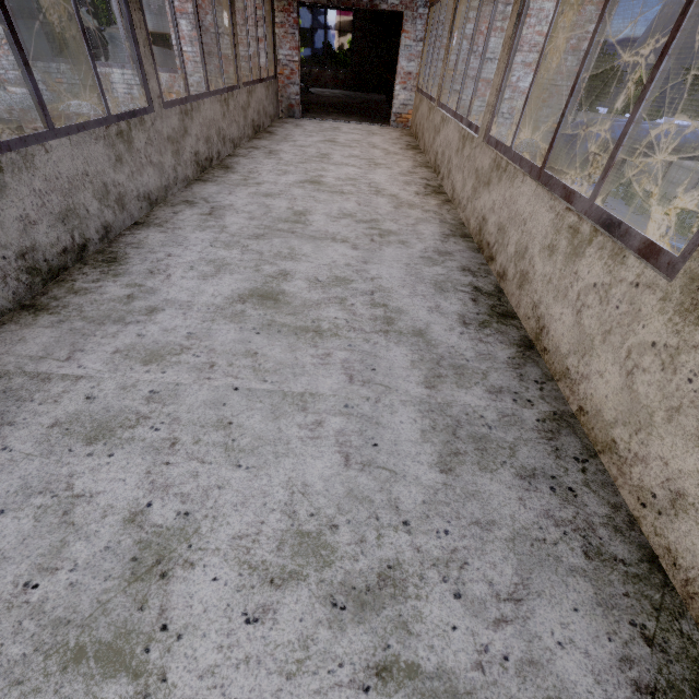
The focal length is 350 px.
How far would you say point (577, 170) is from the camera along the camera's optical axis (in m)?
7.80

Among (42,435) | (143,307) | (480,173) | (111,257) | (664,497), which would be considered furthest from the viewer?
(480,173)

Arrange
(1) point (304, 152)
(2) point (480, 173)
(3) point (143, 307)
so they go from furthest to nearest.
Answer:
(1) point (304, 152) → (2) point (480, 173) → (3) point (143, 307)

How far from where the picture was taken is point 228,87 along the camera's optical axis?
18.3 ft

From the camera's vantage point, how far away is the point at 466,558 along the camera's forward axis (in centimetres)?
131

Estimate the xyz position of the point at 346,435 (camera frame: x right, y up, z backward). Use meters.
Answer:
(-0.01, -0.42, -1.70)

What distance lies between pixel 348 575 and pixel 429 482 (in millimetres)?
512

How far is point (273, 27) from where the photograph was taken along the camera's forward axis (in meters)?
7.93

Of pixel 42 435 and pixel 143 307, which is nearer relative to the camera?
pixel 42 435

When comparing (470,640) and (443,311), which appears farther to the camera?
(443,311)

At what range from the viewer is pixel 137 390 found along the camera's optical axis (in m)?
1.82

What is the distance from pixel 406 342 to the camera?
7.50 ft

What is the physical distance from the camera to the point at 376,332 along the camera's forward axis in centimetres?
234

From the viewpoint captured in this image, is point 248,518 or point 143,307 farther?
point 143,307

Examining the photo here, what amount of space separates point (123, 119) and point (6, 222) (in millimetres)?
1651

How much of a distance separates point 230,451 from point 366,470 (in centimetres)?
62

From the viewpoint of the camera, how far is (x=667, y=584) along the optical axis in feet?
4.24

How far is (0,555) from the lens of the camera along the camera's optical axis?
3.99 ft

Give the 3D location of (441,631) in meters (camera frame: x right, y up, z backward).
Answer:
(0.30, -0.92, -1.14)

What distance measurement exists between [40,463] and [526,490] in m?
2.09

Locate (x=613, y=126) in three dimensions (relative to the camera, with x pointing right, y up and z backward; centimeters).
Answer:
(555, 470, -735)

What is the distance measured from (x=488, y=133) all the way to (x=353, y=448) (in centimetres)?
359

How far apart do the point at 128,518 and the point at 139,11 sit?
440 cm
